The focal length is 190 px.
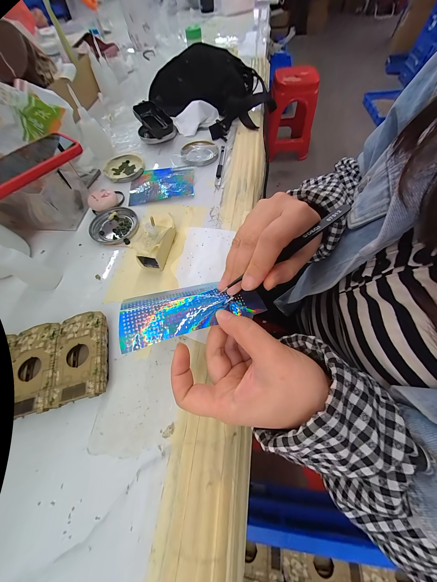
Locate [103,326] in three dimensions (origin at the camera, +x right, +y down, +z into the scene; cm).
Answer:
(-13.8, 4.3, 22.9)

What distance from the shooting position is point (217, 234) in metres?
0.309

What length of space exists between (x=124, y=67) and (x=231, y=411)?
3.433 ft

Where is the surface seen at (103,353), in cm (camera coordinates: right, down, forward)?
(-13.0, 7.0, 21.5)

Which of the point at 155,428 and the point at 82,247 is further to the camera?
the point at 82,247

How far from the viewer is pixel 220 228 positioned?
12.42 inches

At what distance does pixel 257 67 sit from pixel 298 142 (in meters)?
1.127

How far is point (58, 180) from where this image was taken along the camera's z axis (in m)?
0.296

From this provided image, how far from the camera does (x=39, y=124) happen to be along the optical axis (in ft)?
1.154

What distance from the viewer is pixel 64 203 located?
12.49 inches

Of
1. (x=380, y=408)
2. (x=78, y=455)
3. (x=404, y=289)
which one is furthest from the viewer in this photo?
(x=78, y=455)

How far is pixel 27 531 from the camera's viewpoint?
0.166 meters

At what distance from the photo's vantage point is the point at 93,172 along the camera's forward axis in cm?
39.5

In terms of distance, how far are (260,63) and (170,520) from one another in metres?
1.086

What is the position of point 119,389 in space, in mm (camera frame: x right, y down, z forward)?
(-111, 111, 215)

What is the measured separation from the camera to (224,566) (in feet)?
0.498

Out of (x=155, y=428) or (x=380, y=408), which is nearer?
(x=380, y=408)

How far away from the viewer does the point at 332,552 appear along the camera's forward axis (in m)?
0.220

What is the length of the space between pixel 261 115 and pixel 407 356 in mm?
584

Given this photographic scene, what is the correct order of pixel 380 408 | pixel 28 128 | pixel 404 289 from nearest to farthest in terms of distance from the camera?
pixel 380 408 → pixel 404 289 → pixel 28 128

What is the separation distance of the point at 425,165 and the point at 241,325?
0.162 meters

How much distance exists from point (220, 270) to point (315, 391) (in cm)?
18.8

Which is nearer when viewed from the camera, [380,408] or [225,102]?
[380,408]
